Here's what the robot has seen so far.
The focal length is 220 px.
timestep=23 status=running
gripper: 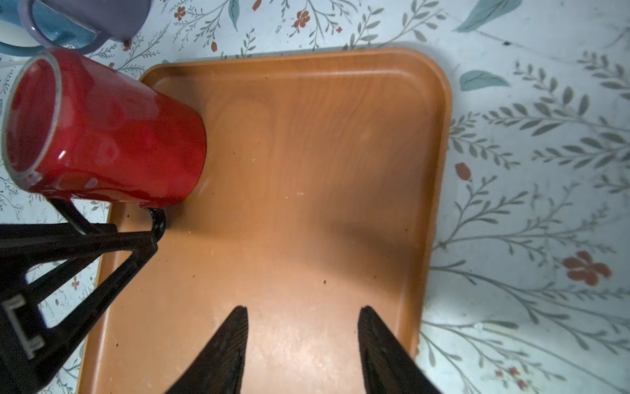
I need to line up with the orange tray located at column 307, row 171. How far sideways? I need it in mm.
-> 4 millimeters right.
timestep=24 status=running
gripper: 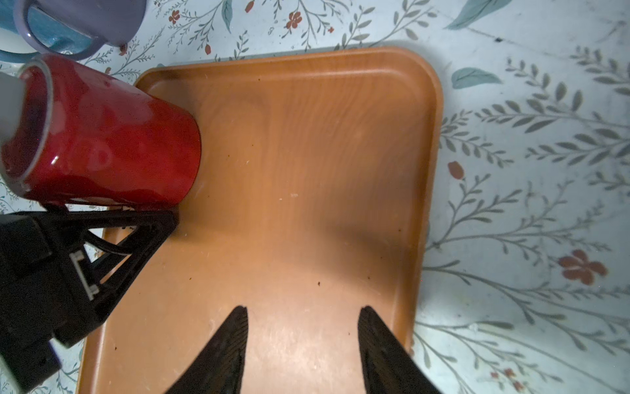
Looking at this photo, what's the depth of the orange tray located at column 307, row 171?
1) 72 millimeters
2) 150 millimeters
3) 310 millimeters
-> 2
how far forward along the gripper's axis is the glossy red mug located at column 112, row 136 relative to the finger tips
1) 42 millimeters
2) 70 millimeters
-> 2
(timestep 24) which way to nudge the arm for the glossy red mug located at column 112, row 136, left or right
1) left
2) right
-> 1
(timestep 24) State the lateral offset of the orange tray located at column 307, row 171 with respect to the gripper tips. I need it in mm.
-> 4 millimeters right.
